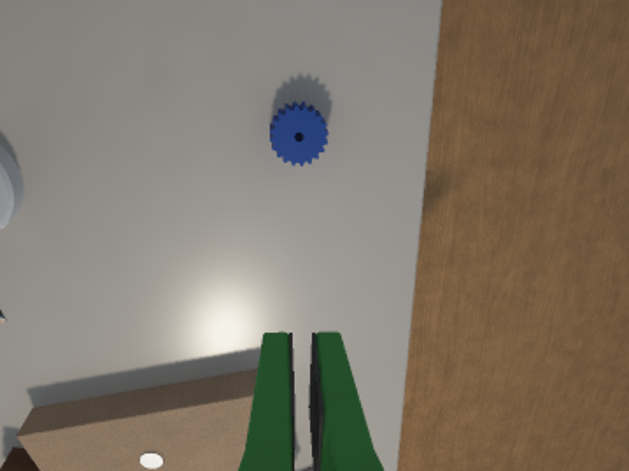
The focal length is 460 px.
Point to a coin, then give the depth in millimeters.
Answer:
[151, 459], 456 millimeters

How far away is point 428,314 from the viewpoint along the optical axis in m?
1.58

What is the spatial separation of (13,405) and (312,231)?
0.37m

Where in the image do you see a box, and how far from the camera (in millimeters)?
(134, 426), 437 millimeters

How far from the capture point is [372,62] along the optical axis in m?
0.35

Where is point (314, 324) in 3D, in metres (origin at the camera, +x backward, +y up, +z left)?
(-0.451, -0.088, 0.000)

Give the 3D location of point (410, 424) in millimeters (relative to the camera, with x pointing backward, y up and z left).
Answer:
(-1798, -746, -379)

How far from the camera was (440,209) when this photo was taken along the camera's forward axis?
1415 millimetres

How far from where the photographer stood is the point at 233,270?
1.369 feet

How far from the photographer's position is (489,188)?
55.15 inches

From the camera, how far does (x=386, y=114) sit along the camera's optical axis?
372 millimetres

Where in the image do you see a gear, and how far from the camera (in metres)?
[293, 125], 0.346 metres

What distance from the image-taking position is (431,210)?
1.42 m

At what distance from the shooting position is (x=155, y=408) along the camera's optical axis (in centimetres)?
43.6
